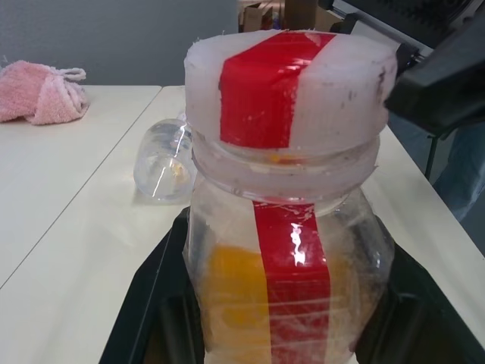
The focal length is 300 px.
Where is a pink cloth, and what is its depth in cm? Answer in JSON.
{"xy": [38, 92], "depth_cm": 45.2}
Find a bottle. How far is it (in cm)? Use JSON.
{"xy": [289, 255], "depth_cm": 5.7}
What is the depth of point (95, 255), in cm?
25.4
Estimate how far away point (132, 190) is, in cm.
32.5
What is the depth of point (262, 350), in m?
0.064
